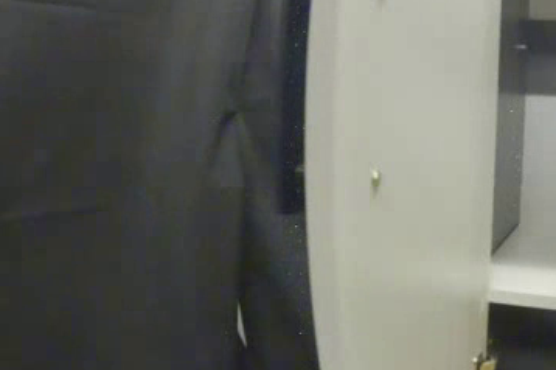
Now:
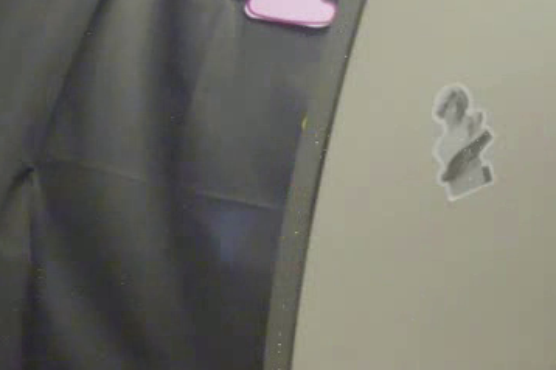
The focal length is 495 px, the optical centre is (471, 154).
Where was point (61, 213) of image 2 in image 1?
[263, 145]
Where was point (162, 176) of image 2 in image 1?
hidden
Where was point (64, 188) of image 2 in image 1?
[263, 124]
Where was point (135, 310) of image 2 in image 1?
hidden
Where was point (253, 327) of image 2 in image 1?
hidden
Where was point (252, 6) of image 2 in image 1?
out of view
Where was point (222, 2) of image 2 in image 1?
out of view
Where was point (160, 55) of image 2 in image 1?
hidden
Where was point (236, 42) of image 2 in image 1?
out of view
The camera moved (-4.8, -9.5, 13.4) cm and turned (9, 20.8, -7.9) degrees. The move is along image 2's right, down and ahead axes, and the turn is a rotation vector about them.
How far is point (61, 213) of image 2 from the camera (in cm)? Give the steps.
Same point in image 1: (263, 145)
Lens distortion: too large to triangulate
Depth ≈ 73.9 cm
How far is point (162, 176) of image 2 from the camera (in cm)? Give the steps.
Same point in image 1: hidden, so can't triangulate
Depth ≈ 79.6 cm
